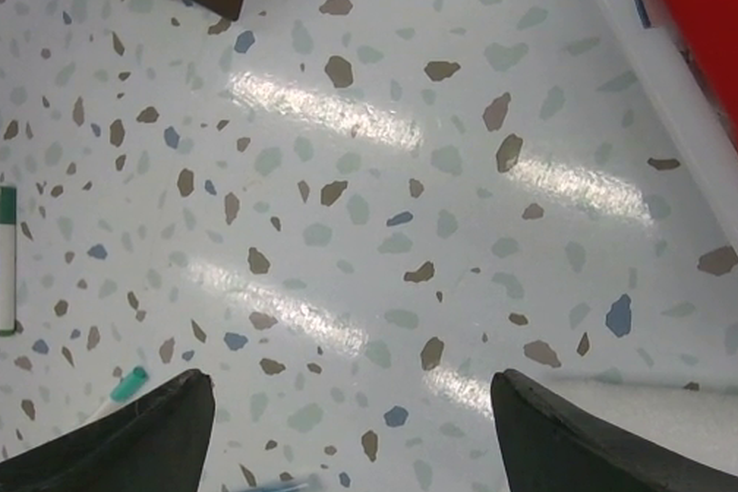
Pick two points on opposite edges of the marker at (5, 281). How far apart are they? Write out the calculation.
Real size ~ 12.1 cm
Opposite edges: (5, 336), (6, 186)
Size in the image = sqrt((6 - 5)**2 + (336 - 186)**2) = 150 px
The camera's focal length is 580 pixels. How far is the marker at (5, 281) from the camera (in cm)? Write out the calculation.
Distance from the camera = focal length * real size / size in the image = 580 * 12.1 / 150 = 46.8 cm
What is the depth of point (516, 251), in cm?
31.2
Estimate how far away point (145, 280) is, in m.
0.415
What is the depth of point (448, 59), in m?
0.315
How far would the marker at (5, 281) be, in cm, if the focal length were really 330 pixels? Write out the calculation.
Distance from the camera = focal length * real size / size in the image = 330 * 12.1 / 150 = 26.6 cm
